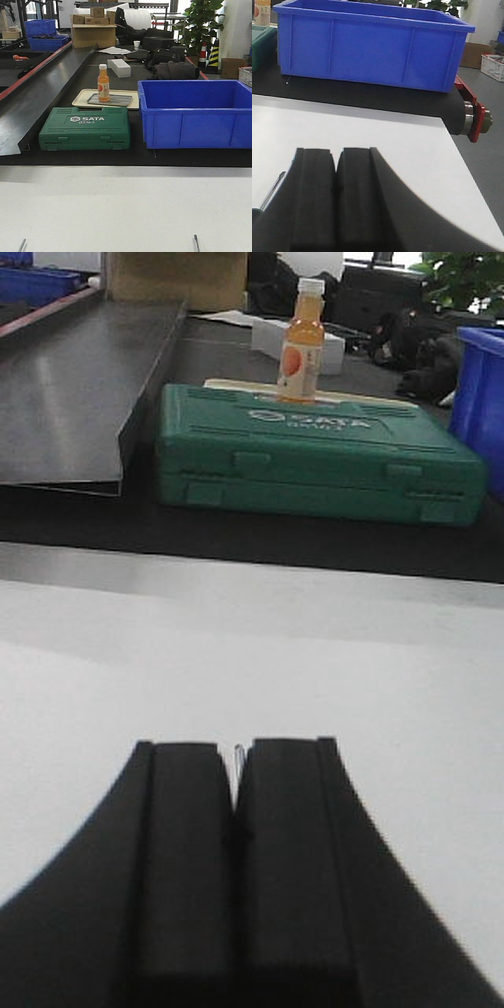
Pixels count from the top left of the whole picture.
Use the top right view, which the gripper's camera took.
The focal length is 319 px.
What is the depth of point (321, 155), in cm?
11.0
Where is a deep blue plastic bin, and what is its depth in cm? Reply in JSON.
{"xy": [369, 46], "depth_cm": 78.0}
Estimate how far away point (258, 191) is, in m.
0.457
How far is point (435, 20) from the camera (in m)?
1.041
